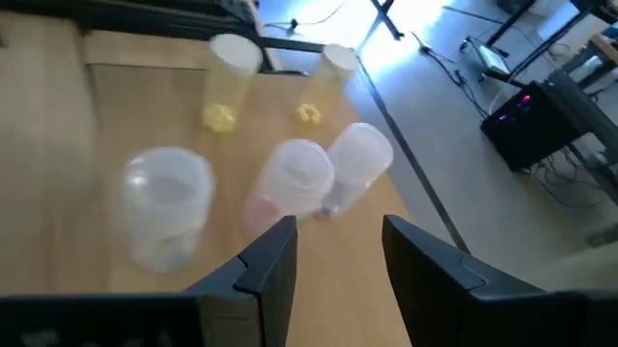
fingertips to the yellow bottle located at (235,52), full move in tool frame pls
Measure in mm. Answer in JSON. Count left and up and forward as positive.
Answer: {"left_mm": 54, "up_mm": 58, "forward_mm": 86}
